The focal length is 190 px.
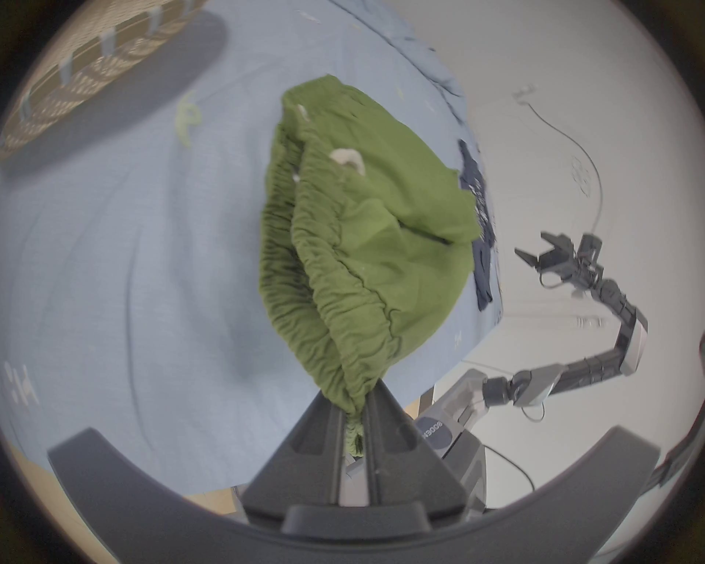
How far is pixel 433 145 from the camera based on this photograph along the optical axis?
14.27 inches

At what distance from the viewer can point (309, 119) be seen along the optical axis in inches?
5.41

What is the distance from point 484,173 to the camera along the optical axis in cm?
86.7

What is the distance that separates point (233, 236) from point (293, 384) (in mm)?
117

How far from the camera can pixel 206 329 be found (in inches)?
3.86

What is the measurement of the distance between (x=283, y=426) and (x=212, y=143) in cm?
22.0

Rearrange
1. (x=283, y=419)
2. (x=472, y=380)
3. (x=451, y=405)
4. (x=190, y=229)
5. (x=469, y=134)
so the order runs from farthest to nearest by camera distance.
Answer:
(x=469, y=134), (x=472, y=380), (x=451, y=405), (x=283, y=419), (x=190, y=229)

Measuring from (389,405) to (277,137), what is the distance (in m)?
0.20

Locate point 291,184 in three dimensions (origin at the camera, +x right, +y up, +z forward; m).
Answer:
(-0.045, 0.072, 0.128)

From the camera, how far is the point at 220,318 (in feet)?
0.34

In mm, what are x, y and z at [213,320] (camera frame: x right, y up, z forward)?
(-87, -24, 102)

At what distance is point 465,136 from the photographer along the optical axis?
0.69 meters

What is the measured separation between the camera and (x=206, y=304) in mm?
99

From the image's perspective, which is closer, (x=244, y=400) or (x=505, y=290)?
(x=244, y=400)

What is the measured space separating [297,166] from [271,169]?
0.067ft

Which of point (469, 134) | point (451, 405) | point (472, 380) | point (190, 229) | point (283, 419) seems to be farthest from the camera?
point (469, 134)

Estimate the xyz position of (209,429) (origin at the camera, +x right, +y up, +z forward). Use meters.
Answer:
(-0.096, -0.099, 0.087)

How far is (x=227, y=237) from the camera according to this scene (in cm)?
10.9

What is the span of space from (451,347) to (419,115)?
0.52 meters

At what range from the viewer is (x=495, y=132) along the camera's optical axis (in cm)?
79.3

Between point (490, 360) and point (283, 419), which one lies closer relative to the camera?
point (283, 419)

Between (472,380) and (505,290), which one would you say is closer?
(472,380)

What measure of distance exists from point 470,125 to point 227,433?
1.58 metres
